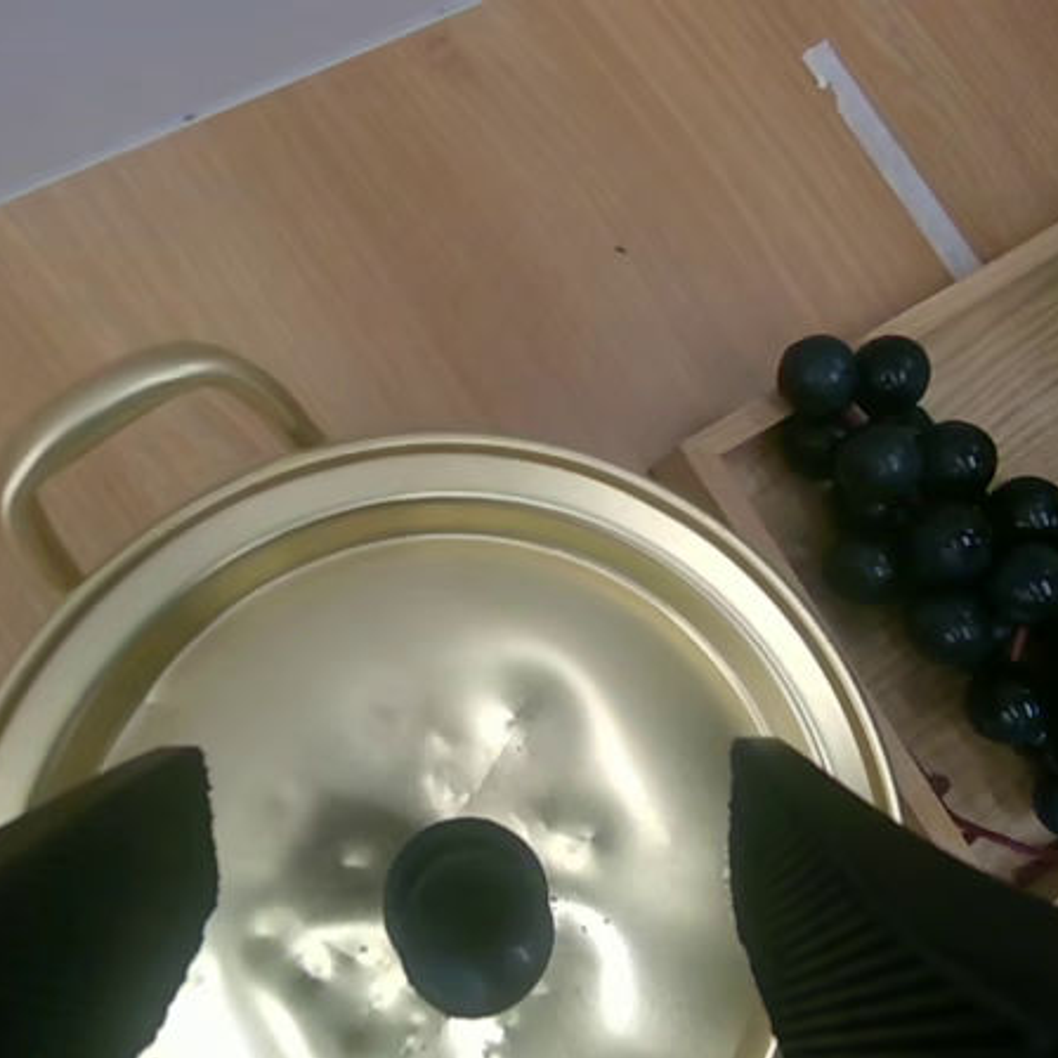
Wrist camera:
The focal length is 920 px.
Query: the black knob how wide
Answer in cm.
Result: 2.5
Query: What is the Euclidean distance between the black knob at x=468, y=912 and the pot at x=723, y=674 (cm)?
Result: 7.3
Query: Which would the camera see as farther away: the pot or the black knob?
Result: pot
